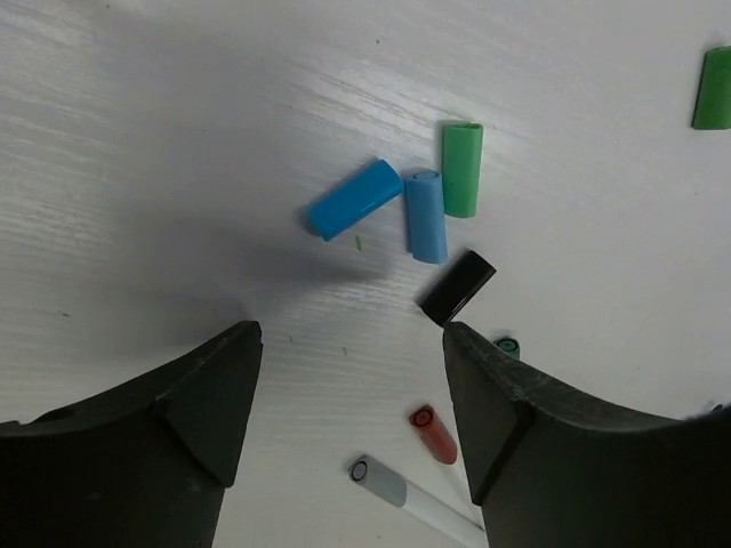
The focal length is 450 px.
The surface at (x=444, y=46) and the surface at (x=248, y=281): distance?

The surface at (x=444, y=46) and the surface at (x=248, y=281) are 3.8 inches apart.

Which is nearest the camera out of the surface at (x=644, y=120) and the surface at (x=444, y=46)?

Comparing how far the surface at (x=644, y=120) and the surface at (x=444, y=46) are from the camera, the nearer is the surface at (x=444, y=46).

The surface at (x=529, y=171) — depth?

The camera sees the surface at (x=529, y=171) at a depth of 6.5 inches.

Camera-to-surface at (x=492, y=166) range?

The camera depth at the surface at (x=492, y=166) is 6.2 inches.

